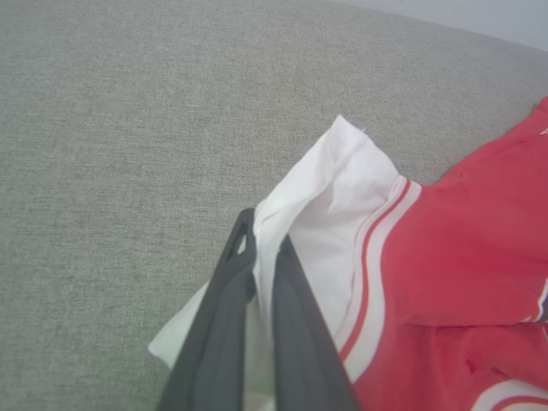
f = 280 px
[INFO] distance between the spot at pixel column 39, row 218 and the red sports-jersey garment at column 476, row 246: 0.26 metres.
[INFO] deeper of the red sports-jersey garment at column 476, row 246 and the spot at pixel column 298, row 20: The spot at pixel column 298, row 20.
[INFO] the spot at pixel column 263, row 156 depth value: 0.19 metres.
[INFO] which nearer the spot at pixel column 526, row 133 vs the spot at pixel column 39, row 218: The spot at pixel column 39, row 218.
